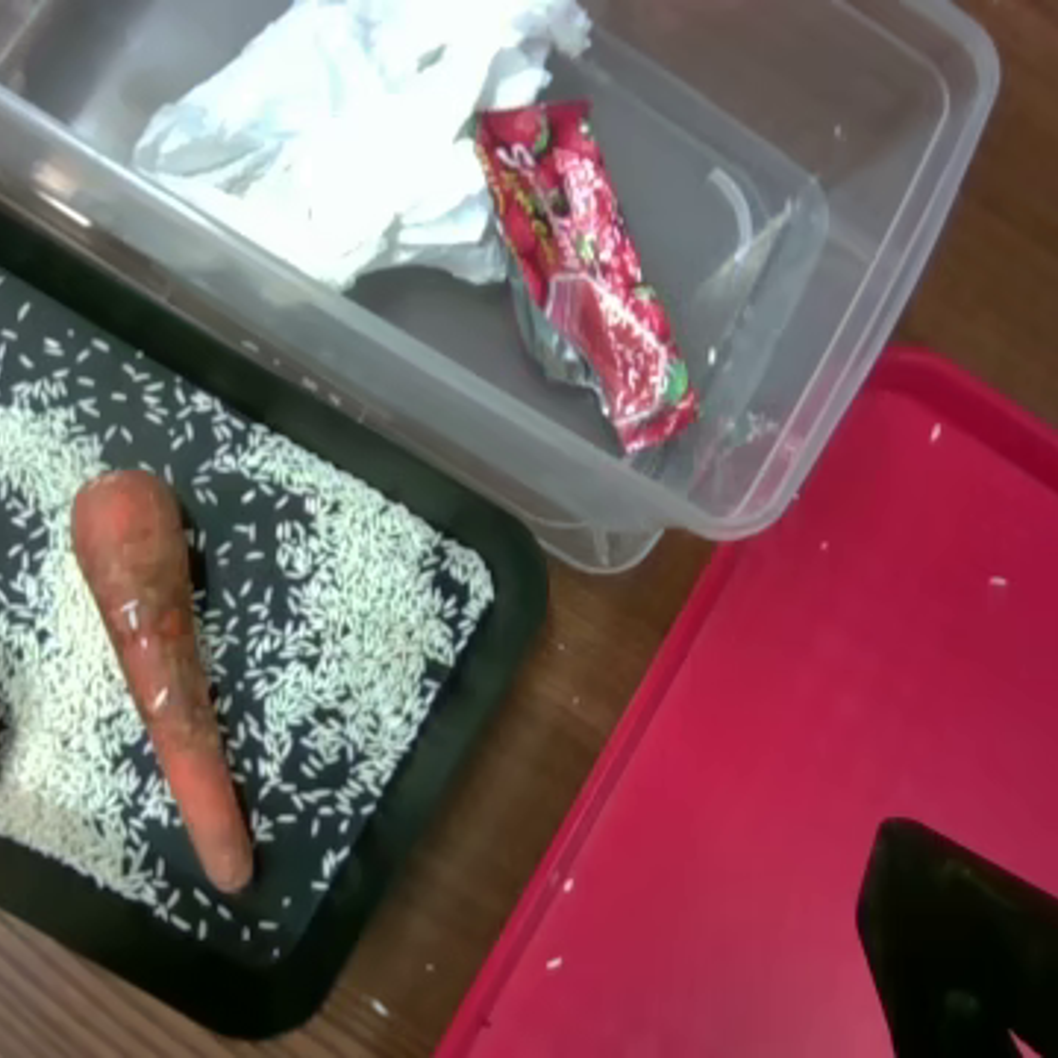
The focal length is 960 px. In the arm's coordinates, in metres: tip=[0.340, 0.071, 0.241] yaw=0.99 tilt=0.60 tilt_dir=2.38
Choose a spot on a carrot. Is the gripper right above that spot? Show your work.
Carrot: pixel (127, 527)
Spot straight below the gripper: (317, 719)
Offset right in the image ≈ -0.063 m
Offset up in the image ≈ 0.063 m
Image right, in the arm's axes = (cos(yaw), sin(yaw)) = (cos(0.99), sin(0.99)) = (0.549, 0.836)
Image up, in the arm's axes = (-sin(yaw), cos(yaw)) = (-0.836, 0.549)
Move = offset right × image right + offset up × image up = -0.063 × (0.549, 0.836) + 0.063 × (-0.836, 0.549) = (-0.087, -0.018) m
Target = tip + move = (0.340, 0.071) + (-0.087, -0.018) = (0.253, 0.053) m
Length of the move = √((-0.087)² + (-0.018)²) = 0.089 m
Lined up (within 0.02 m)? 0.089 ≥ 0.02, so no
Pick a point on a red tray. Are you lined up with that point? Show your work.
Red tray: pixel (983, 656)
Spot straight below the gripper: (317, 719)
Offset right in the image ≈ 0.261 m
Offset up in the image ≈ 0.023 m
Image right, in the arm's axes = (cos(yaw), sin(yaw)) = (cos(0.99), sin(0.99)) = (0.549, 0.836)
Image up, in the arm's axes = (-sin(yaw), cos(yaw)) = (-0.836, 0.549)
Move = offset right × image right + offset up × image up = 0.261 × (0.549, 0.836) + 0.023 × (-0.836, 0.549) = (0.124, 0.231) m
Target = tip + move = (0.340, 0.071) + (0.124, 0.231) = (0.464, 0.302) m
Length of the move = √(0.124² + 0.231²) = 0.262 m
Lined up (within 0.02 m)? 0.262 ≥ 0.02, so no
